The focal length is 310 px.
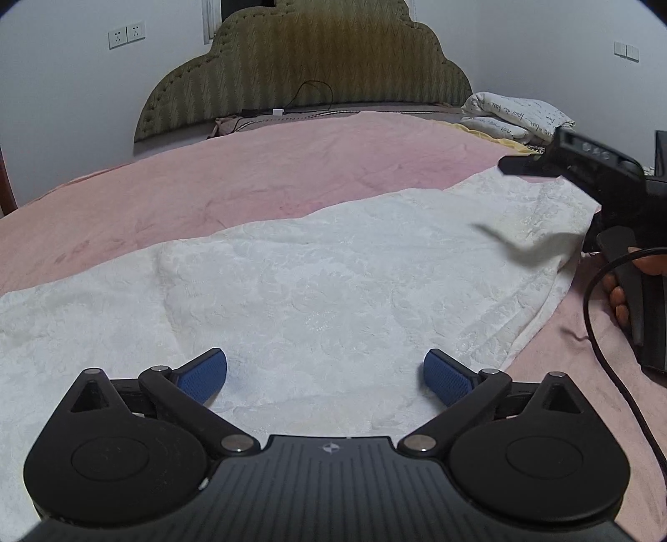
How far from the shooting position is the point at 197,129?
121.7 cm

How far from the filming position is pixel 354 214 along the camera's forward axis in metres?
0.271

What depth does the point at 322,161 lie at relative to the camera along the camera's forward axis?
0.436 m

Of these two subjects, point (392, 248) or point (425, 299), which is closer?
point (425, 299)

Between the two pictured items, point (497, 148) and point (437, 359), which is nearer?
point (437, 359)

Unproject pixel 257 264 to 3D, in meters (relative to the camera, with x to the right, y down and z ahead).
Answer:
(-0.051, -0.011, 0.211)

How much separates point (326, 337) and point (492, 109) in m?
1.008

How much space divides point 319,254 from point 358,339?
0.257ft

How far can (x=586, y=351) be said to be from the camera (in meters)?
0.150

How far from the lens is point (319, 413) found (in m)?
0.130

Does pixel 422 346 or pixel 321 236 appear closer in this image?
pixel 422 346

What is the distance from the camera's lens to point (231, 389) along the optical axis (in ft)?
0.454

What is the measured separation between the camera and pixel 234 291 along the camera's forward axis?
0.190 metres

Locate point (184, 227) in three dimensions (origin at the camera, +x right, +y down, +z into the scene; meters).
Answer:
(-0.149, -0.053, 0.290)

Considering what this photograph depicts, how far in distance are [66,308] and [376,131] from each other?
0.631 meters

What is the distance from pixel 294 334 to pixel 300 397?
0.040 metres

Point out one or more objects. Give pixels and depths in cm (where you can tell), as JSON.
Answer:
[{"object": "pink bed cover", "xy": [250, 175], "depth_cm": 40.3}, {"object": "olive padded headboard", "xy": [309, 63], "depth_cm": 123.7}, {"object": "black cable", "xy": [601, 358]}]

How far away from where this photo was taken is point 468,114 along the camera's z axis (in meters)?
0.894
